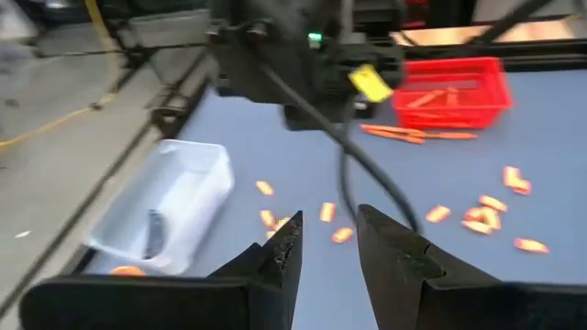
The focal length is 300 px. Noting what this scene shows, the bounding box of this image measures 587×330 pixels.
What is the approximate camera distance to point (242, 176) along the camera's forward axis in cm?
47.8

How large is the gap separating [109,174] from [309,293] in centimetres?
197.3

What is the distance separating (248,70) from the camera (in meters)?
0.18

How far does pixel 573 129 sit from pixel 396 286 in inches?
19.79

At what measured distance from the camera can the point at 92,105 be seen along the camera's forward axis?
2.51 m

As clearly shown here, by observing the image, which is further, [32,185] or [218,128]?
[32,185]

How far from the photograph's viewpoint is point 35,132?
2.42 metres

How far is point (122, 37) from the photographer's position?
2662 mm

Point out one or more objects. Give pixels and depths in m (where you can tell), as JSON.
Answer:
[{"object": "crayon", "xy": [154, 233], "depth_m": 0.431}, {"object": "clear plastic tray", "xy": [174, 198]}]

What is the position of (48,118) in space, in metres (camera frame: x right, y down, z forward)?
(-2.132, -0.421, 2.526)

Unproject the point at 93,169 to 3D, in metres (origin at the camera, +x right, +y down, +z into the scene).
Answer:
(-1.351, 0.010, 1.960)

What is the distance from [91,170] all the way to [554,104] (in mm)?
2306

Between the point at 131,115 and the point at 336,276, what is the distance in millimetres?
2401

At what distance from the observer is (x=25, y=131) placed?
245.8cm

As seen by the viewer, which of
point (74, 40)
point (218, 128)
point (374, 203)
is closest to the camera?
point (374, 203)

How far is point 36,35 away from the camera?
3.86 m

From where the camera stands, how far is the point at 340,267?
352mm

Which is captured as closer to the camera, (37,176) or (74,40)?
(37,176)
